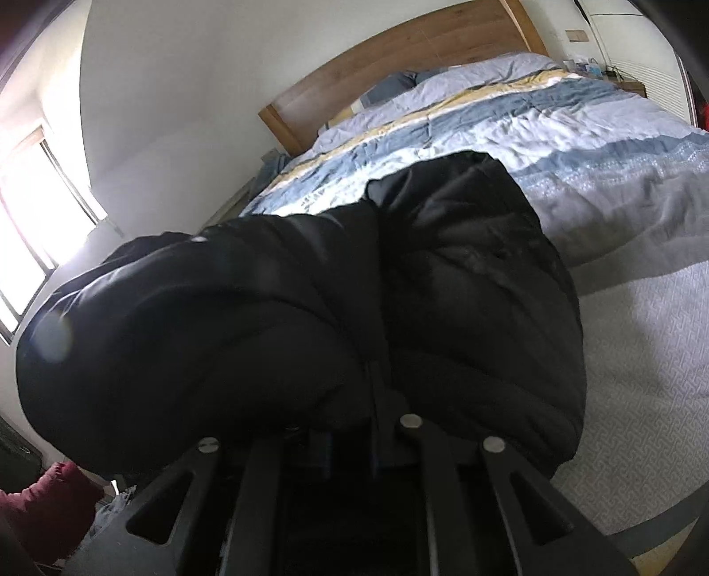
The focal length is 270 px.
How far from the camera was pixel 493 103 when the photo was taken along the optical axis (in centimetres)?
58.4

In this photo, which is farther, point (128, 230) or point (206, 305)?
point (128, 230)

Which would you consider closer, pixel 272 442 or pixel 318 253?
pixel 272 442

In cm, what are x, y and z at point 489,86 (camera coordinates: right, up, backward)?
(57.2, 87.2, -75.4)

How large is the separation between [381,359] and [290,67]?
1929 millimetres

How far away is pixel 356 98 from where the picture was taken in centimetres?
131.3

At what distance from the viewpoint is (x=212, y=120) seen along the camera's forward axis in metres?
1.605

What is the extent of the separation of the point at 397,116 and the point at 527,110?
2.497 ft

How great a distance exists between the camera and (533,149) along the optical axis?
30.9 centimetres

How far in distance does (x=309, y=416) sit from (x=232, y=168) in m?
2.213

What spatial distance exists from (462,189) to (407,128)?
81.2cm

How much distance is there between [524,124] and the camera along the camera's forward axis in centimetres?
38.7

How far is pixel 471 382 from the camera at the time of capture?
0.316 ft

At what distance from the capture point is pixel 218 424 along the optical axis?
70mm

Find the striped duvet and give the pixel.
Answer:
[576,133]

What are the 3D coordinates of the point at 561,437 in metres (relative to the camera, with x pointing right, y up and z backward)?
(0.086, -0.057, -0.075)

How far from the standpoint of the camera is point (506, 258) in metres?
0.138

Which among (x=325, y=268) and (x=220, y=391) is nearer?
(x=220, y=391)
